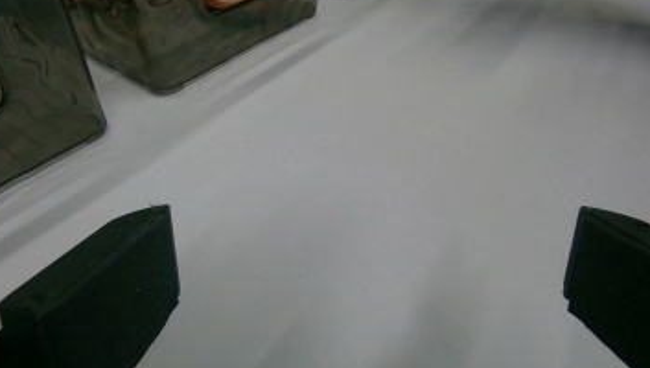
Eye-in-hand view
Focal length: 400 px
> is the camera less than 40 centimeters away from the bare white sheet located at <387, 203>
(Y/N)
Y.
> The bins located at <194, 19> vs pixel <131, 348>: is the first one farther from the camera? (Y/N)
Y.
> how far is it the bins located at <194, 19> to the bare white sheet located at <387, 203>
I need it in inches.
roughly 5 inches
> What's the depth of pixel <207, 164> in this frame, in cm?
19 centimeters, roughly.
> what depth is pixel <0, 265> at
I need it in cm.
Close to 14 centimeters.
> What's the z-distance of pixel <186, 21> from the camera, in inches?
About 8 inches from the camera.
